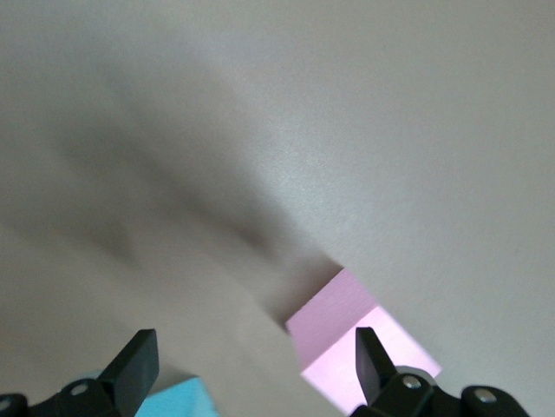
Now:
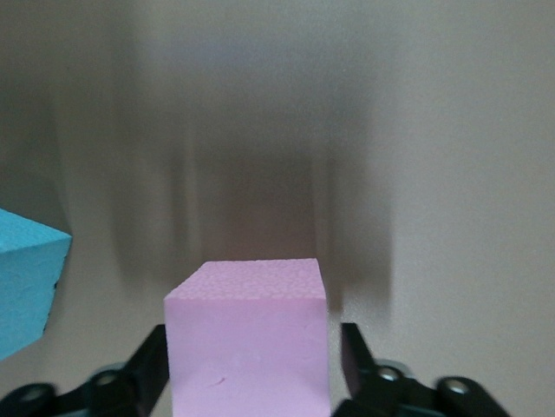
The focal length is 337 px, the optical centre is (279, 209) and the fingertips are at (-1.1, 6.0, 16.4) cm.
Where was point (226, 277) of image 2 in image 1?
[313, 328]
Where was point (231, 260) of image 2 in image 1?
[299, 308]
